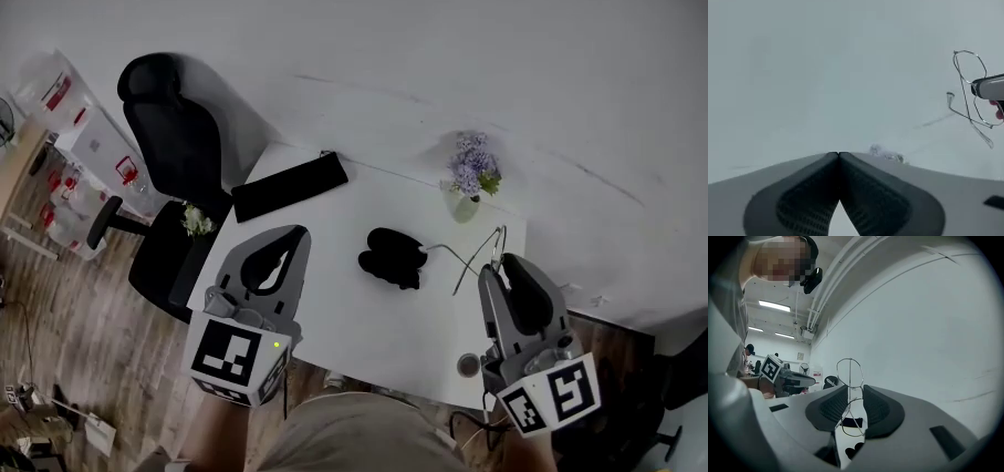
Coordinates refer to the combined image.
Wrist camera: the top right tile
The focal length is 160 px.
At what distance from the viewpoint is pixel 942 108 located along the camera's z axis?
75.0 centimetres

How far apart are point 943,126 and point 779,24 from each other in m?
0.814

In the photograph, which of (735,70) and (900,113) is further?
(900,113)

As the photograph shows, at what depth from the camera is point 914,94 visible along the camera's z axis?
67.2 centimetres

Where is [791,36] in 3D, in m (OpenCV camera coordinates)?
(-0.208, -0.254, 0.456)

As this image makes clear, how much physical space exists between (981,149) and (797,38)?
3.838 ft

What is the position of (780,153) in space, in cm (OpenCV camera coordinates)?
(-22.9, 11.8, 49.4)

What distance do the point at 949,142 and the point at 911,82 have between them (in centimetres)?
37.6

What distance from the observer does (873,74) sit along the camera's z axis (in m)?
0.589

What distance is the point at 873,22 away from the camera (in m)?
0.566

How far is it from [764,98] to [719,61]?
0.182m

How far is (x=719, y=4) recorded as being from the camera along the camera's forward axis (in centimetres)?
33.8

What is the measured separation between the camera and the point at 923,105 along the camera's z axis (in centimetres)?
69.9

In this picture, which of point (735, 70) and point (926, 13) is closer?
point (735, 70)

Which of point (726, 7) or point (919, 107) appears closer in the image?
point (726, 7)

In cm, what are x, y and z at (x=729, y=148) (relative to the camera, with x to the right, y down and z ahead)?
(-37.2, 11.1, 42.7)

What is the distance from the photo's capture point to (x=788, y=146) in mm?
501

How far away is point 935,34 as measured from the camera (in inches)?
27.73

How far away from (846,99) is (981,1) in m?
1.352

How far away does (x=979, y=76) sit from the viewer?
87.4 cm

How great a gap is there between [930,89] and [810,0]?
2.046 ft

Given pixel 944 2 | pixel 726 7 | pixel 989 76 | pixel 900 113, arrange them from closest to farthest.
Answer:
pixel 726 7
pixel 900 113
pixel 944 2
pixel 989 76

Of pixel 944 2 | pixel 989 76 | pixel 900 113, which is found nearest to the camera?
pixel 900 113
